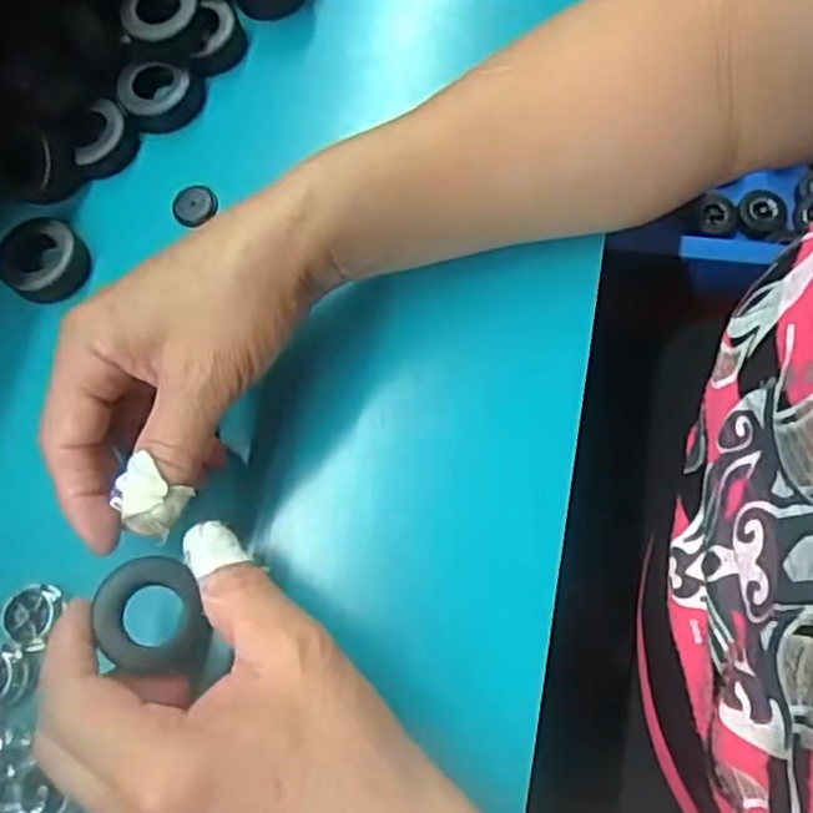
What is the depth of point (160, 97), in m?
0.368
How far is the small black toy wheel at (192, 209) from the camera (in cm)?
36.9
